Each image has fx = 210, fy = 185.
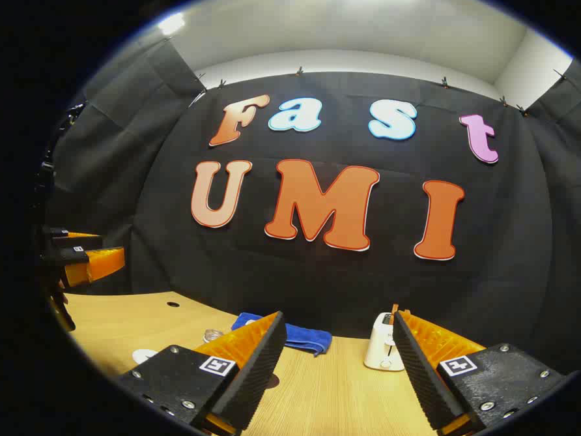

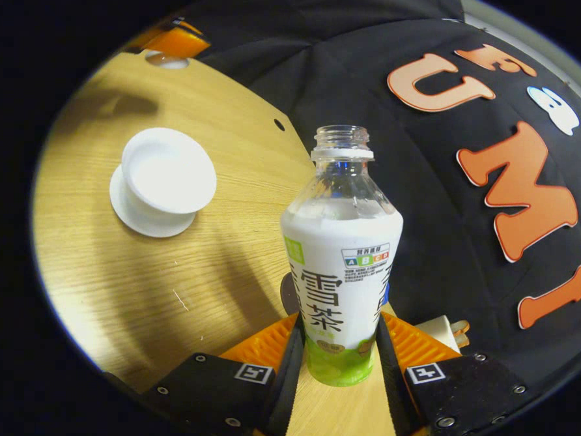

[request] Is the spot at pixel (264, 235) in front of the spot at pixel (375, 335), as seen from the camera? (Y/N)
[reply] N
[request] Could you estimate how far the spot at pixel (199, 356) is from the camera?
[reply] Measured from the camera, the spot at pixel (199, 356) is 71 millimeters away.
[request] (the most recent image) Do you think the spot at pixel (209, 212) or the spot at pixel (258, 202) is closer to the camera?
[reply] Of the spot at pixel (209, 212) and the spot at pixel (258, 202), the one in front from the camera's view is the spot at pixel (209, 212).
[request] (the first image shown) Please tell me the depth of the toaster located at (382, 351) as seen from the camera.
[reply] The estimated depth of the toaster located at (382, 351) from the camera is 355 millimeters.
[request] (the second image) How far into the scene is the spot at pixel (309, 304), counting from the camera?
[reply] From where the picture was taken, the spot at pixel (309, 304) is about 92 millimeters away.
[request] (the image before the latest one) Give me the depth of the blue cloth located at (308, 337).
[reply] The distance between the camera and the blue cloth located at (308, 337) comes out to 527 millimeters.
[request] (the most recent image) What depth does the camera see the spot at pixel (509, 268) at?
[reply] The distance between the lens and the spot at pixel (509, 268) is 278 millimeters.
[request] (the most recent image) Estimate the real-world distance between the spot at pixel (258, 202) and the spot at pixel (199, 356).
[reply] The direct distance between the spot at pixel (258, 202) and the spot at pixel (199, 356) works out to 279 millimeters.
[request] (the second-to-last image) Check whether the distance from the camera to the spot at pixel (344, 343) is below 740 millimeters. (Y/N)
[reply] Y
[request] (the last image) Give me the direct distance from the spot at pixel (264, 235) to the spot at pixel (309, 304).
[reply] The spot at pixel (264, 235) and the spot at pixel (309, 304) sit about 212 millimeters from each other.
